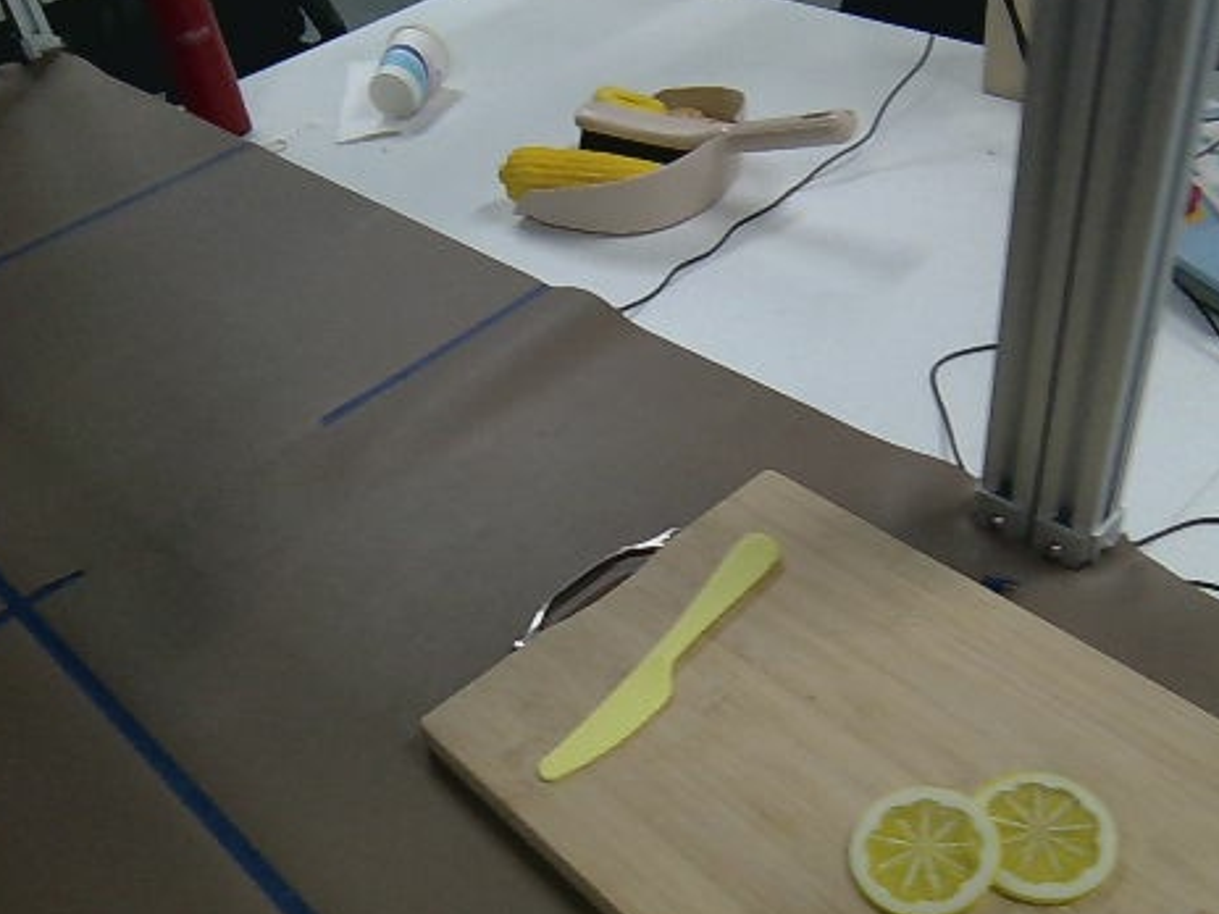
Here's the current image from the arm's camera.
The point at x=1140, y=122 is 0.222m above the work surface.
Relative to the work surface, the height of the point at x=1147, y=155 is 0.211m.
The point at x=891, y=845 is 0.018m above the work surface.
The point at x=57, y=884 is 0.000m above the work surface.
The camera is 0.440m above the work surface.
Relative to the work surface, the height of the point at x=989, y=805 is 0.018m.
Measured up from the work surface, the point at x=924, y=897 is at 0.020m.
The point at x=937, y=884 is 0.020m above the work surface.
